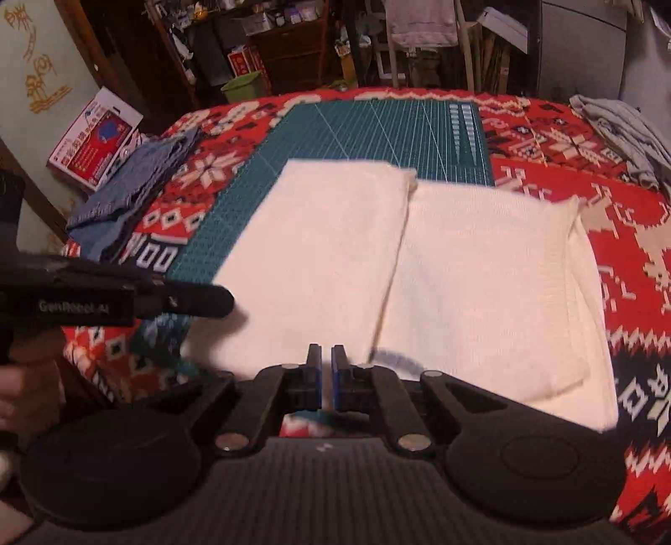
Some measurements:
[request] Is the hanging towel near (419, 21) at a shallower depth than the white knit garment near (419, 273)? Reply YES or NO.
[reply] NO.
[request] Work out how far the green cutting mat near (377, 125) is from the camera's viewpoint. Reply in plain English.
[reply] It's roughly 14.6 in from the lens.
[request] I'm trying to figure out if the blue-grey garment near (125, 188) or point (349, 171) is closer to the camera. Which? Reply in plain English.
[reply] Point (349, 171) is closest.
[request] Depth estimate for point (223, 78), please. Reply in plain English.
[reply] Around 80.0 in.
[request] How far does point (182, 234) lie from the point of view of this shot? Reply in plain English.
[reply] Roughly 12.7 in.
[request] Could you check which is nearer to the camera, point (92, 100) or point (159, 43)? Reply in plain English.
[reply] Closer: point (92, 100)
[request] point (416, 349) or point (490, 239) nearer to camera
Reply in plain English.
[reply] The nearer one is point (416, 349).
